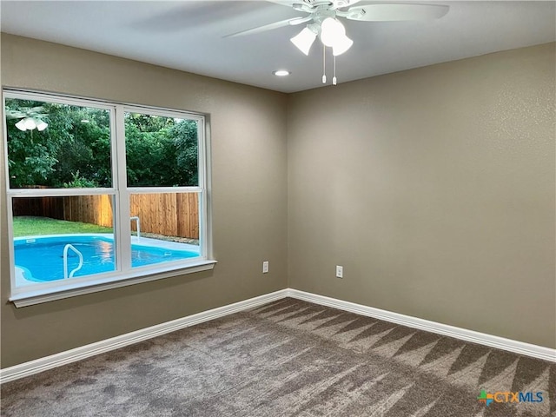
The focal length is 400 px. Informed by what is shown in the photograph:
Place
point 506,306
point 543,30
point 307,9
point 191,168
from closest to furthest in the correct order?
point 307,9, point 543,30, point 506,306, point 191,168

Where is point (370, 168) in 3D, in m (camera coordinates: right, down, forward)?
(0.91, -0.39, 3.96)

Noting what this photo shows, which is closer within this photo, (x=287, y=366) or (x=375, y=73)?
(x=287, y=366)

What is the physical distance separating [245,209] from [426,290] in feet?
6.41

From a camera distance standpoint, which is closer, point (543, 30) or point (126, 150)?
point (543, 30)

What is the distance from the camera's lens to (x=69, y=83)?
2.98 m

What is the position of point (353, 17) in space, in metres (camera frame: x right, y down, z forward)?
(0.38, -0.97, 2.03)

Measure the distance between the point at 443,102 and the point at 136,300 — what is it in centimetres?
313

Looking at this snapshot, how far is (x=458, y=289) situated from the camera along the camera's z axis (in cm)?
344

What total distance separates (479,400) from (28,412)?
2.73m

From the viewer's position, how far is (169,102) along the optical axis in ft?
11.8

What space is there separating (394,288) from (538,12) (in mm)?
2461

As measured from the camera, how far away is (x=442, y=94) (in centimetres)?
344

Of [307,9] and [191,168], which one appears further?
[191,168]

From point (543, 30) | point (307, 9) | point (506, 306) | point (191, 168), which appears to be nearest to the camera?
point (307, 9)

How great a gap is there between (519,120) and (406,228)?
1.27 metres

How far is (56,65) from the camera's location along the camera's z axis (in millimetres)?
2898

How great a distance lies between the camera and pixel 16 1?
7.19ft

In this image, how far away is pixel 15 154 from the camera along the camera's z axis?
285 cm

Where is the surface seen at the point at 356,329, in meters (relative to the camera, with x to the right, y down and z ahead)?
(0.72, 1.10, 3.65)

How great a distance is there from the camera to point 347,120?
4094mm

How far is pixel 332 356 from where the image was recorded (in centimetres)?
310

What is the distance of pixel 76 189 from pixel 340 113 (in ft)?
8.49
